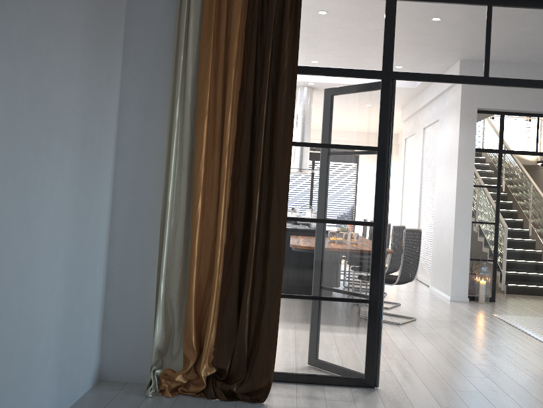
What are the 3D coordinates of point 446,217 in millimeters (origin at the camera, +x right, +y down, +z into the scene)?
(2561, 199, 8552)

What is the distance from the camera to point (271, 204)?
3.63 meters

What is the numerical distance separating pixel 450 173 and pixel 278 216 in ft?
18.0

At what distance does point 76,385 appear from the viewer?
3411 millimetres

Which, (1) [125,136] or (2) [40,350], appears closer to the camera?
(2) [40,350]

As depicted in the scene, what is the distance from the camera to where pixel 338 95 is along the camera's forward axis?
3.99 m

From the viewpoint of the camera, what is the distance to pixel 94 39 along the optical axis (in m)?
3.29

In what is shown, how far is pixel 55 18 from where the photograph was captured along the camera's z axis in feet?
9.02

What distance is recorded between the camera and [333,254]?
3.99 metres

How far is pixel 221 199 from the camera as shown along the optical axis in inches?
144

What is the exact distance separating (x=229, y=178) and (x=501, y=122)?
5835mm

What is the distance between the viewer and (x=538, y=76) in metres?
3.94

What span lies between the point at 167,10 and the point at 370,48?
1386mm

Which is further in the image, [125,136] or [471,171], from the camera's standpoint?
[471,171]

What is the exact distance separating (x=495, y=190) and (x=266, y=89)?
18.6 feet

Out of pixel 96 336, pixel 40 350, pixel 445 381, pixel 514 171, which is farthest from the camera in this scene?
pixel 514 171

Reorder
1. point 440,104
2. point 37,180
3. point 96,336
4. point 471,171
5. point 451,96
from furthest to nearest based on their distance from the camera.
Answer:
point 440,104, point 451,96, point 471,171, point 96,336, point 37,180

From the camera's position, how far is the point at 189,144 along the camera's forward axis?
3736 mm

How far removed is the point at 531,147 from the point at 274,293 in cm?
611

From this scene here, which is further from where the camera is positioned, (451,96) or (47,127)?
(451,96)

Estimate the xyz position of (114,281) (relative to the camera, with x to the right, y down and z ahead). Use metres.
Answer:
(-1.01, 0.49, 3.82)

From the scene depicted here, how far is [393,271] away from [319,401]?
4026 mm

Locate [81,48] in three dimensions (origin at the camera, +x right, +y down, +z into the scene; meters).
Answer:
(-1.01, -0.82, 3.10)
